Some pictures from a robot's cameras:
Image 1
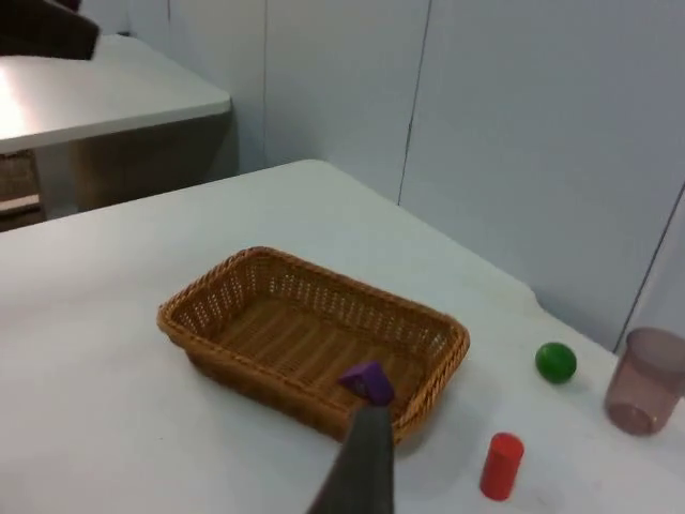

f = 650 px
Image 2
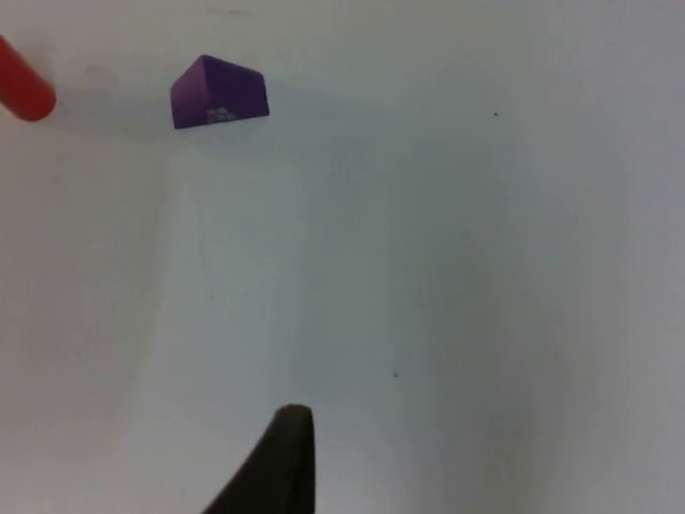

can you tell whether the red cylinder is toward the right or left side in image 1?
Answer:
right
